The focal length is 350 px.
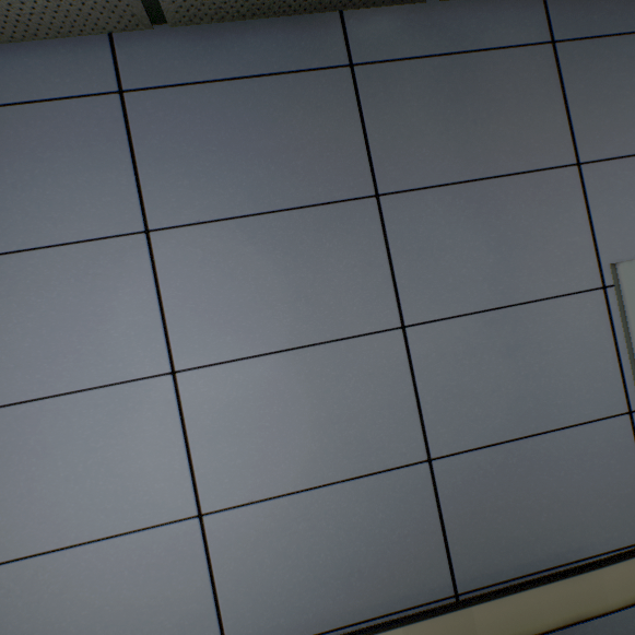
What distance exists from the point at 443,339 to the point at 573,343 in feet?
1.69

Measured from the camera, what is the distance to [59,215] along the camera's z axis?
3.86 ft

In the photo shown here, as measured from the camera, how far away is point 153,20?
1212 millimetres

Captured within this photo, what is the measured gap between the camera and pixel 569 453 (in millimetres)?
1298

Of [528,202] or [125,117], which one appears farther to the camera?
[528,202]

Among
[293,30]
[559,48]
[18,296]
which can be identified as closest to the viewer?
[18,296]

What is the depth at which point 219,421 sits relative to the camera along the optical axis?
46.9 inches

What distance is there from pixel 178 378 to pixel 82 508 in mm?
511

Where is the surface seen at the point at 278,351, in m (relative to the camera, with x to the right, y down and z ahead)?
(-0.14, 0.12, 1.22)

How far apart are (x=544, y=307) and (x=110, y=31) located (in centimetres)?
183

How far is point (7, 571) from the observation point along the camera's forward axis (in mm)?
1115

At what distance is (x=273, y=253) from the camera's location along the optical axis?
123cm

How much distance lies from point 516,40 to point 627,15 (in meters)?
0.50

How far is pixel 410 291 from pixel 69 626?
158 cm

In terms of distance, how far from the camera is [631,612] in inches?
50.9

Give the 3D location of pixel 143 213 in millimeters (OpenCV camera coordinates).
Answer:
(-590, -353, 1199)

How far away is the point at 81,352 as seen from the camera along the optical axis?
45.8 inches

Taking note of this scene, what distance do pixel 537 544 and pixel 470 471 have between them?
37cm

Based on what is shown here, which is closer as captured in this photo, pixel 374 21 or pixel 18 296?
pixel 18 296

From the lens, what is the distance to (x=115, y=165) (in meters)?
1.20

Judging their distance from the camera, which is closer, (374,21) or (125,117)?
(125,117)

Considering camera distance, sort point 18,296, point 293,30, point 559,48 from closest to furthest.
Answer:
1. point 18,296
2. point 293,30
3. point 559,48

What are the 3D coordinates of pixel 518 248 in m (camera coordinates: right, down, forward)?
(0.76, -0.26, 1.31)
